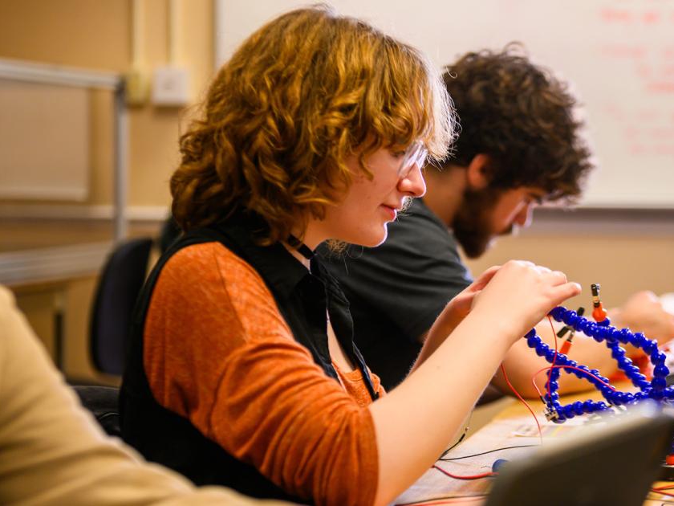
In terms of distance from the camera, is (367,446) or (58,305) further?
(58,305)

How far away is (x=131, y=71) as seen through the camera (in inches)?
134

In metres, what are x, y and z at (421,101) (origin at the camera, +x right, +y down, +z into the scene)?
(0.10, -0.18, 1.17)

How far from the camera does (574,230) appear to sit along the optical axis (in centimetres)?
315

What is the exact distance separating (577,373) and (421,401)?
18.0 inches

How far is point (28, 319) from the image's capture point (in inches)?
132

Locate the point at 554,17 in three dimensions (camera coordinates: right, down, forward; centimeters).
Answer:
(68, -74, 311)

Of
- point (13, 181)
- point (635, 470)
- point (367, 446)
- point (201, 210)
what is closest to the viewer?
point (635, 470)

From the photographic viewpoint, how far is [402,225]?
1.64 meters

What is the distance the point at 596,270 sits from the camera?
3.15 m

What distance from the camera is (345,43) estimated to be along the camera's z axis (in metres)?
1.14

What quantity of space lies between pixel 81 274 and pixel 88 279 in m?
0.31

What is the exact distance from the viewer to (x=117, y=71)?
11.3 ft

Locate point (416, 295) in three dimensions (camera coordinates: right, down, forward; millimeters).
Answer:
(123, 66, 1553)

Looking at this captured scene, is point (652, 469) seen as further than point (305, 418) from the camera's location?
No

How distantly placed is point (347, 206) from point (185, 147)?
214 millimetres

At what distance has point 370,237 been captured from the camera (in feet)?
3.87

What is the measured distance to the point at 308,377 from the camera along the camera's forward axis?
3.15 feet

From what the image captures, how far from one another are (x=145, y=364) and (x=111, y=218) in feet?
8.19

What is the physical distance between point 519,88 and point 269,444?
1.13 metres

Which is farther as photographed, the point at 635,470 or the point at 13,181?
the point at 13,181

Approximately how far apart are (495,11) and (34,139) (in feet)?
5.08

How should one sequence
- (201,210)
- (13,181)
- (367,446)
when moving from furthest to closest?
(13,181), (201,210), (367,446)
